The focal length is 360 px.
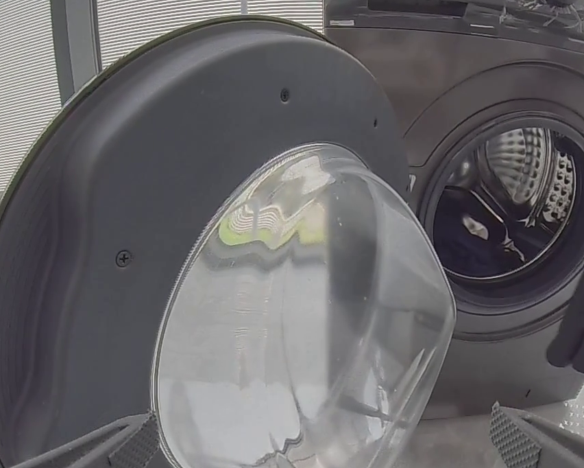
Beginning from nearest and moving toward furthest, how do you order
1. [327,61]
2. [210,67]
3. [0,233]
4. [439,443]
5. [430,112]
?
[0,233] → [210,67] → [327,61] → [430,112] → [439,443]

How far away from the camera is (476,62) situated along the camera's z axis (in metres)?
0.379

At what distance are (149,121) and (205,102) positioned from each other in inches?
1.21

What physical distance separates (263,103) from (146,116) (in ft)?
0.236

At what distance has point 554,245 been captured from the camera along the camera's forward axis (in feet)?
1.803

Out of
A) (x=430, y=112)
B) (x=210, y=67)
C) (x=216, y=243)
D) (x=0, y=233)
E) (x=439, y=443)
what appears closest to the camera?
(x=0, y=233)

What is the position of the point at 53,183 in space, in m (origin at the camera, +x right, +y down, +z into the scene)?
(-0.099, -0.021, 0.132)

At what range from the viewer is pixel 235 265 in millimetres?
200

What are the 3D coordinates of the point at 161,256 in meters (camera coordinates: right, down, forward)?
(-0.062, 0.011, 0.166)

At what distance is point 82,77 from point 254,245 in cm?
120.3

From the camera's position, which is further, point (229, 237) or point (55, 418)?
point (229, 237)

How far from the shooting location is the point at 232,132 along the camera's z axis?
0.181 metres

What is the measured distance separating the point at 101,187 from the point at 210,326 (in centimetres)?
9.9

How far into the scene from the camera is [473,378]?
61.2 centimetres

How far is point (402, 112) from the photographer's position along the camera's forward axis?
418mm

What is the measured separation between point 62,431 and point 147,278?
0.274 ft

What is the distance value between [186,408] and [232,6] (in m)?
1.205

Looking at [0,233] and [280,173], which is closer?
[0,233]

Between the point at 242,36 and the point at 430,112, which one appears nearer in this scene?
the point at 242,36

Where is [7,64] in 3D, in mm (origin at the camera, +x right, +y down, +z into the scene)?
(-1030, -608, 1019)

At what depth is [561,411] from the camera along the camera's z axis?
619 mm

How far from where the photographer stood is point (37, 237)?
0.131 meters

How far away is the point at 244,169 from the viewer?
196 millimetres
